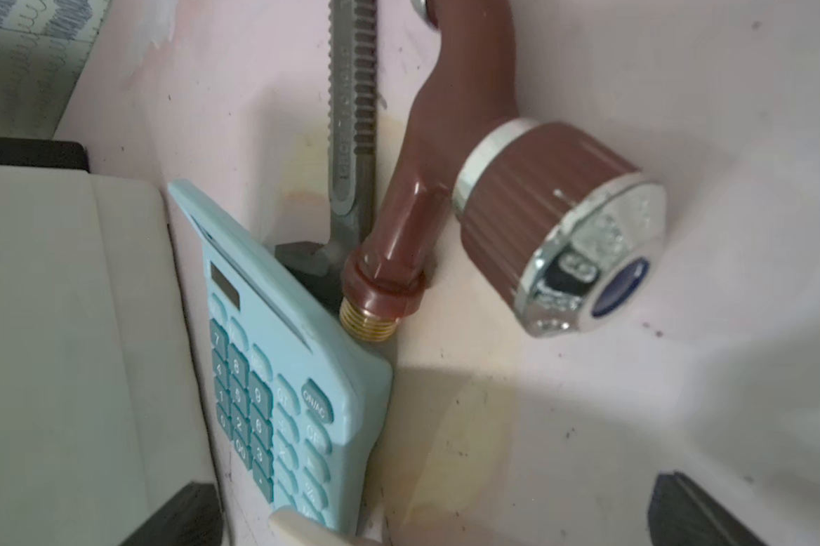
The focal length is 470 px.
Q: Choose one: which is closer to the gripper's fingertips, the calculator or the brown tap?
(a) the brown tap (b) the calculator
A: (a) the brown tap
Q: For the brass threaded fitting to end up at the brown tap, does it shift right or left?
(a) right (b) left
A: (a) right
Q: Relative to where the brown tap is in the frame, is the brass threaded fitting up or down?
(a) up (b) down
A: (b) down
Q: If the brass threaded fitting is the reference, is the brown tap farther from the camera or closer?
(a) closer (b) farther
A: (a) closer
